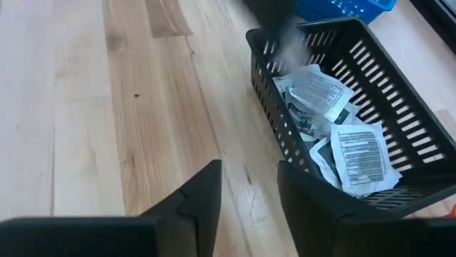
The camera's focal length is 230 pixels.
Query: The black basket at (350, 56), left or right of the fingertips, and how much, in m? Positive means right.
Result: 0.102
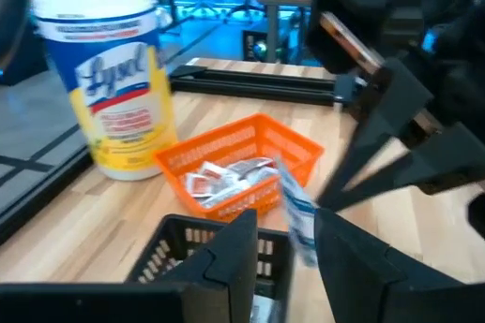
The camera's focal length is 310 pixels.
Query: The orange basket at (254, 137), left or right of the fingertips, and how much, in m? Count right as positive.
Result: -0.018
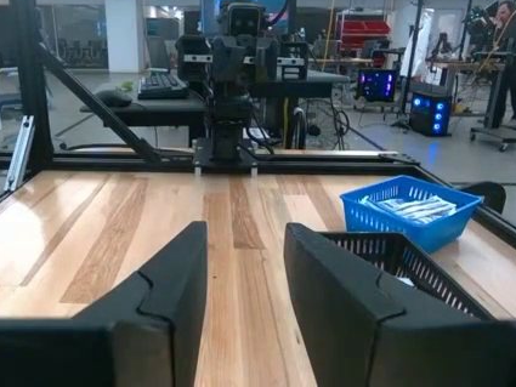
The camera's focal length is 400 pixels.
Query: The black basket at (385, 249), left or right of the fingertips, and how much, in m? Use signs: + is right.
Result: 0.175
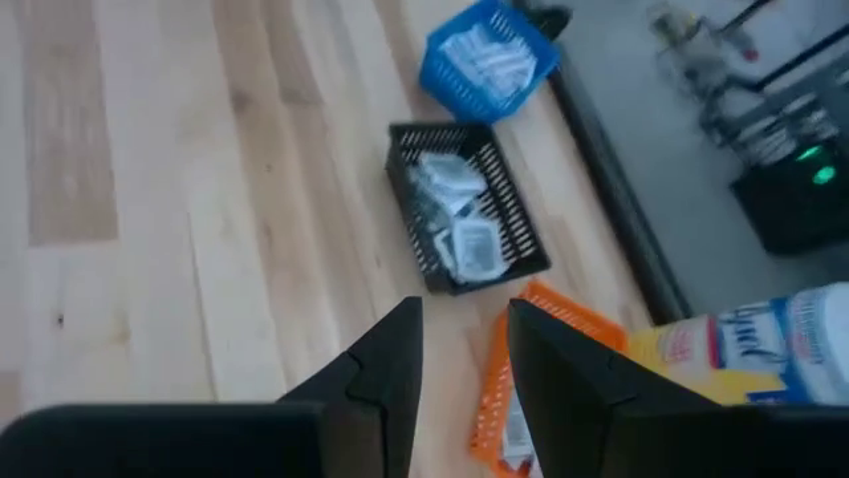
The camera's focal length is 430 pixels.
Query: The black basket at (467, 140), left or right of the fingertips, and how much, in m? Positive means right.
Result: 0.029
